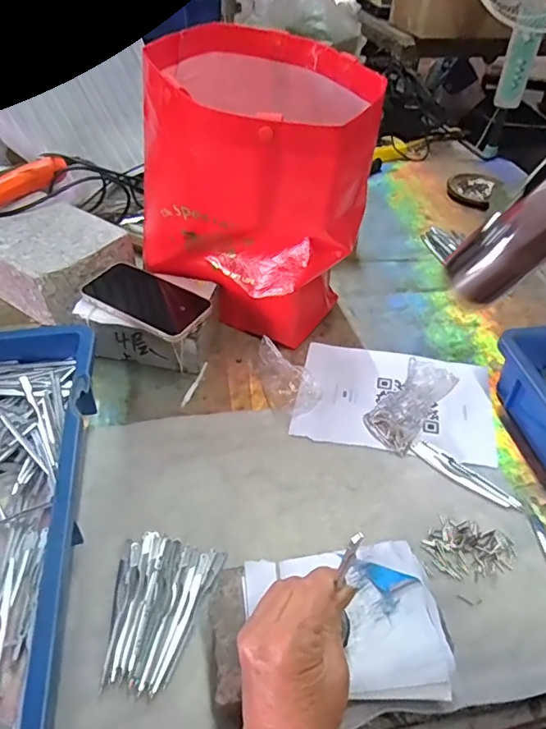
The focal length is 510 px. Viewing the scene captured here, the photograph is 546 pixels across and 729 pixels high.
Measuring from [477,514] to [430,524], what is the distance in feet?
0.15

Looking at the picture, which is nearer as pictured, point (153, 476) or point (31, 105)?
point (153, 476)

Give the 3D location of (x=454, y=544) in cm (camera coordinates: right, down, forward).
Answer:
(15.9, 15.7, 44.4)

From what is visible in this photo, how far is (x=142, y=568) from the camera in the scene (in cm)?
41.4

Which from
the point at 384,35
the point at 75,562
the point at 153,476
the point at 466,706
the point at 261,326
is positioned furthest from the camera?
the point at 384,35

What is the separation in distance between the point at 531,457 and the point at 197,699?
1.254ft

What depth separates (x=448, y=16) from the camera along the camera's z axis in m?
1.28

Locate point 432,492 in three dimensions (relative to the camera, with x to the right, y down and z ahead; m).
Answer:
(0.152, 0.121, 0.482)

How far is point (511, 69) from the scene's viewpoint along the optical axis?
1227 mm

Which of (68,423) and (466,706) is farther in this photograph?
(68,423)

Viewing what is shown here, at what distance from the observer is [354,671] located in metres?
0.34

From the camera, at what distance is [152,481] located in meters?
0.48

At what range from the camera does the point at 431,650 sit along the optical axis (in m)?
0.34

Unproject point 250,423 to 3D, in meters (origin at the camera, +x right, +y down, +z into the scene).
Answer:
(-0.024, 0.062, 0.536)

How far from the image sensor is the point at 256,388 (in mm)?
568

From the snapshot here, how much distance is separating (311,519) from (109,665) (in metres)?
0.19

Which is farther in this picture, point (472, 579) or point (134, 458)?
point (134, 458)

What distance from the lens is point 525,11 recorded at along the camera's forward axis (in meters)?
1.12

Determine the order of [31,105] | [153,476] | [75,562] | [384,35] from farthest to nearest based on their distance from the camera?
[384,35] → [31,105] → [153,476] → [75,562]

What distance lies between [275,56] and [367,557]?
1.741 ft

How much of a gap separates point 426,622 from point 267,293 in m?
0.36

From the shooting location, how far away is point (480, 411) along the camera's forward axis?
54.9 centimetres

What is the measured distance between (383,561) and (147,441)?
0.26 metres
